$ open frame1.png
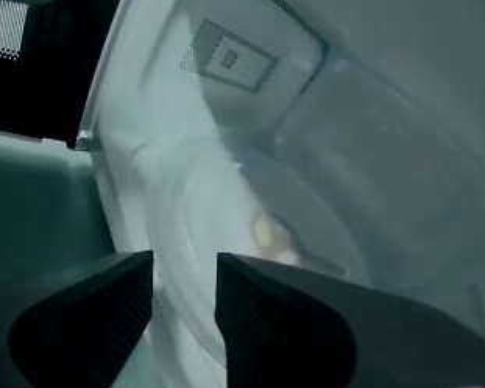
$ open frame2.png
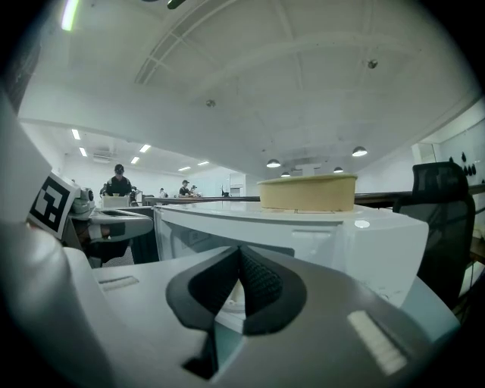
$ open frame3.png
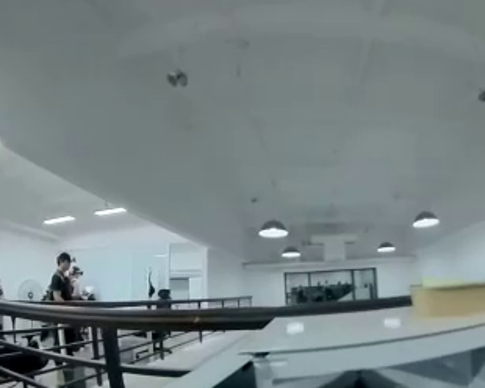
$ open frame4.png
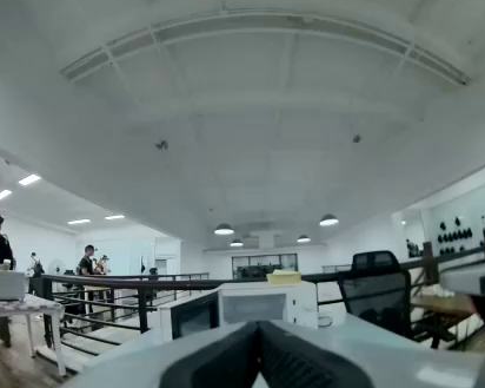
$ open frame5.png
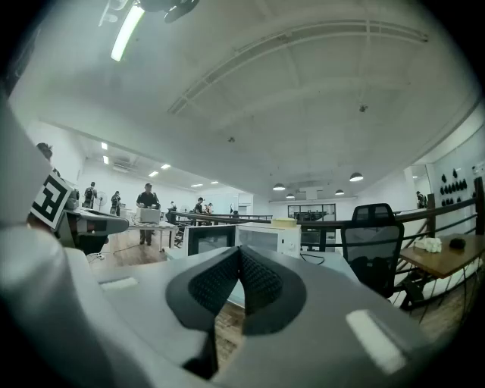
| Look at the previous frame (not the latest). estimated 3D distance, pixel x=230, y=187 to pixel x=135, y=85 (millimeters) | 2912 |
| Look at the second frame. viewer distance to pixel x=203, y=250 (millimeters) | 398 |
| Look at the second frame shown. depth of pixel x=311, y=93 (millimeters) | 1899 |
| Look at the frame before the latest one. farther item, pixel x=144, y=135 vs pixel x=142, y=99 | pixel x=144, y=135 |
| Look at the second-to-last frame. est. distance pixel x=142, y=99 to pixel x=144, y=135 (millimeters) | 714 |
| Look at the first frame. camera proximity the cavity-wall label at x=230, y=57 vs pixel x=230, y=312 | pixel x=230, y=312 |
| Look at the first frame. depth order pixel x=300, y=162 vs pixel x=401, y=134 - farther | pixel x=300, y=162 |
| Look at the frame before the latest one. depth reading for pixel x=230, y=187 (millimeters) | 4536 |
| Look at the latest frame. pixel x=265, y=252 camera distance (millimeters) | 94 |
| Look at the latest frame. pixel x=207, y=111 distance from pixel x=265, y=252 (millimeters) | 3444 |
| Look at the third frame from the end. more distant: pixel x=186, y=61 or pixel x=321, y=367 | pixel x=186, y=61 |
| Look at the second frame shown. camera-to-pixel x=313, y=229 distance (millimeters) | 104 |
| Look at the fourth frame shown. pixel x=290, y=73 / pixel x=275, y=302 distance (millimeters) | 2859 |
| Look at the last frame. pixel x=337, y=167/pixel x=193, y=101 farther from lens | pixel x=337, y=167 |
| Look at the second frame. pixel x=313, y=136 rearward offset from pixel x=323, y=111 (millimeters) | 1049 |
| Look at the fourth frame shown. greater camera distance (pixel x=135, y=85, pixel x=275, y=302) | pixel x=135, y=85 |
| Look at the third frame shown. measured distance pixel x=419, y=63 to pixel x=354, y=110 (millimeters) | 994 |
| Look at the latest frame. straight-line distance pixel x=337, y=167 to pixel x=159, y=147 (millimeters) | 6058 |
